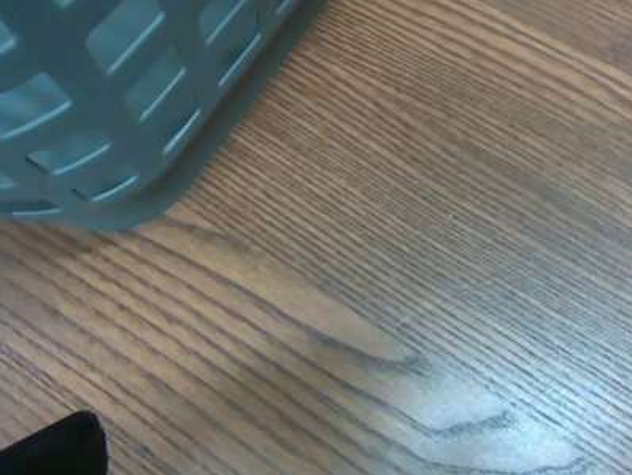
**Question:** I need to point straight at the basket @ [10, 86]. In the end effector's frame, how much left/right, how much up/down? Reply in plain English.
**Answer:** The alignment correction needed for the basket @ [10, 86] in the end effector's frame is 75 millimeters left and 58 millimeters up.

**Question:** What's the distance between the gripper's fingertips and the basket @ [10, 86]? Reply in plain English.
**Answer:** The distance from the fingertips to the basket is 103 millimeters.

